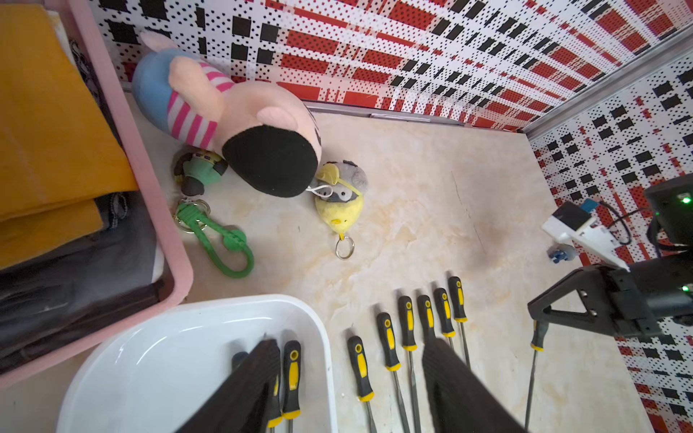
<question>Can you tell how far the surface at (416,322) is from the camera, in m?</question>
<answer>The depth is 0.335 m.</answer>
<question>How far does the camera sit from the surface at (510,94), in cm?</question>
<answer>The surface at (510,94) sits about 54.3 cm away.</answer>
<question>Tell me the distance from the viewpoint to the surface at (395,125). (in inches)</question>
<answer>Maybe 17.4 in.</answer>
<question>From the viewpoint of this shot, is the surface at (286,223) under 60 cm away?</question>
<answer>Yes.</answer>
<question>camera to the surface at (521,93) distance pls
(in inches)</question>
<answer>It's 21.5 in away.</answer>
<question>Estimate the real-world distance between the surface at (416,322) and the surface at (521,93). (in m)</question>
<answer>0.534 m or so.</answer>
